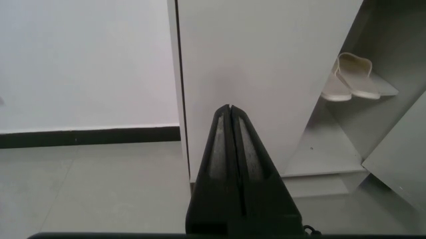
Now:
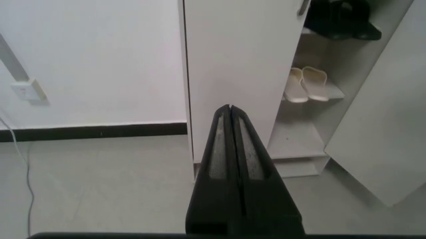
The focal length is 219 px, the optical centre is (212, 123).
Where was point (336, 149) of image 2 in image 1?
[381, 164]
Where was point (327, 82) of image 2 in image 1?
[372, 74]
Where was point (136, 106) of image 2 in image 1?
[117, 106]
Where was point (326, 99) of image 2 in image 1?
[377, 96]
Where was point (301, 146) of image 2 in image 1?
[331, 158]
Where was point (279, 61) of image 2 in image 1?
[325, 34]
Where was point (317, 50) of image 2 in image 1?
[353, 32]
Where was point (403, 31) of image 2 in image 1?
out of view
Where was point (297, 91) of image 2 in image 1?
[335, 85]
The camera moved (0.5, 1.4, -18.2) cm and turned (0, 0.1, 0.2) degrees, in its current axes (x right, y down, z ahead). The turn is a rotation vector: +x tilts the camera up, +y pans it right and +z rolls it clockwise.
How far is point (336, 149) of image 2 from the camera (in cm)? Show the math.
Same point in image 1: (381, 164)
Lens distortion: small
Corrected for the turn = (381, 164) rotated by (0, -0.1, -0.2) degrees = (381, 163)
Shift in x = 381 − 336 = 45 px
Pixels from centre = 381 − 212 = 169 px
Depth = (focal length × move right − pixels from centre × move ahead) / shift = (219 × 0.5 − 169 × (-18.2)) / 45 = (109.5 − (-3075.8)) / 45 = 3185.3 / 45 = 70.8 cm
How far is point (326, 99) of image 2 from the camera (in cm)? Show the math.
Same point in image 1: (377, 96)
Lens distortion: small
Corrected for the turn = (377, 96) rotated by (0, -0.1, -0.2) degrees = (376, 95)
Shift in x = 376 − 326 = 50 px
Pixels from centre = 376 − 212 = 164 px
Depth = (focal length × move right − pixels from centre × move ahead) / shift = (219 × 0.5 − 164 × (-18.2)) / 50 = (109.5 − (-2984.8)) / 50 = 3094.3 / 50 = 61.9 cm
